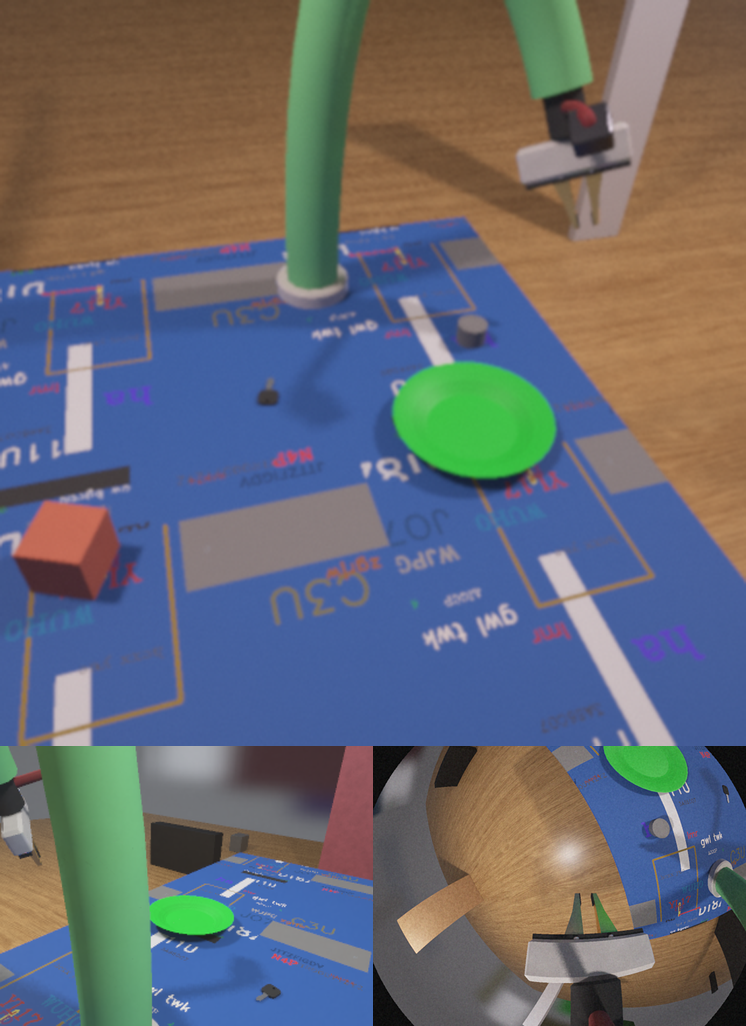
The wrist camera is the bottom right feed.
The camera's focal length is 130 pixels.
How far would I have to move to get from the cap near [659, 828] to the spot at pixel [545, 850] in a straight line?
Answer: The estimated distance from the spot at pixel [545, 850] to the cap near [659, 828] is 912mm.
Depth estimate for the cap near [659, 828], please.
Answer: The cap near [659, 828] has a depth from the camera of 147mm.
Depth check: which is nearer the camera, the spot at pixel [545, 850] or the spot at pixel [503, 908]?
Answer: For the spot at pixel [545, 850] versus the spot at pixel [503, 908], closer to the camera is the spot at pixel [545, 850].
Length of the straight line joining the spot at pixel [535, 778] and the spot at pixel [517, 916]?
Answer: A straight line from the spot at pixel [535, 778] to the spot at pixel [517, 916] would be 1588mm long.
